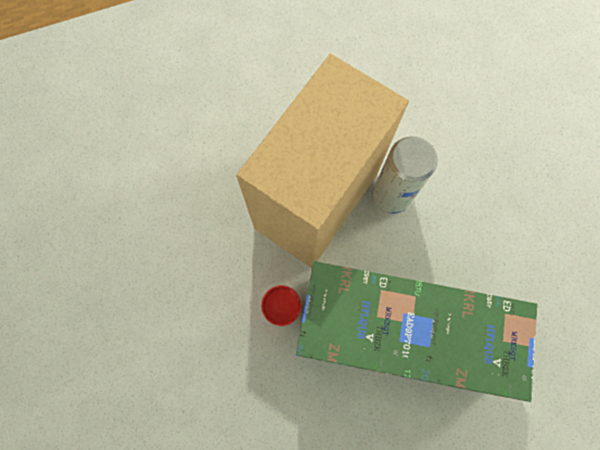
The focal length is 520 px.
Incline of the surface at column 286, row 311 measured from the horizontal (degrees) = 0
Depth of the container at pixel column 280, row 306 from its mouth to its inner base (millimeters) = 17
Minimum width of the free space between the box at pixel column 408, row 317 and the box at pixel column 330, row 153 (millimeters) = 13
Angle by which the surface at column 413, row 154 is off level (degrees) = 0
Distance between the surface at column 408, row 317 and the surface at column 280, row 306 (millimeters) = 182
